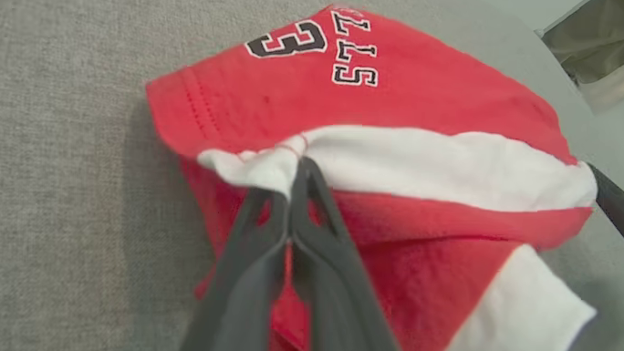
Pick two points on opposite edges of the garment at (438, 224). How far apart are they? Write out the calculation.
Real size ≈ 13.3 cm
Edges: (227, 50), (574, 336)
Apparent size = √((574 - 227)² + (336 - 50)²) = 450 px
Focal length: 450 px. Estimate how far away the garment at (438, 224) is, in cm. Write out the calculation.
Depth = focal length · real size / apparent size = 450 · 13.3 / 450 = 13.3 cm
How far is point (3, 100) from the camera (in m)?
0.14
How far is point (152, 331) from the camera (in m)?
0.14
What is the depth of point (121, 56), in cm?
17.7
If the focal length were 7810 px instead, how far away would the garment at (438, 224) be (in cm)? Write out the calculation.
Depth = focal length · real size / apparent size = 7810 · 13.3 / 450 = 230.8 cm
